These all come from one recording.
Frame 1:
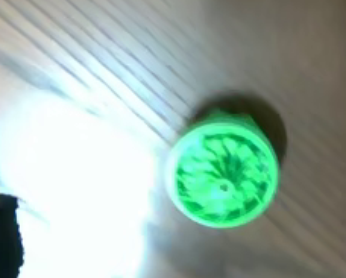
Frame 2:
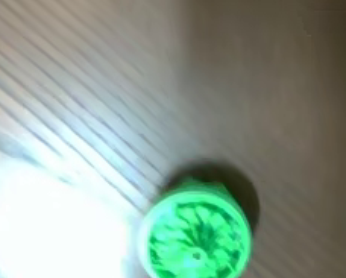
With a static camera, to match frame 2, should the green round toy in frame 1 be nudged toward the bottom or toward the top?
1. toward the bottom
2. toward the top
1.
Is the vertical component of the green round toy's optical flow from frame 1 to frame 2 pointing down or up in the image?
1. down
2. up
1.
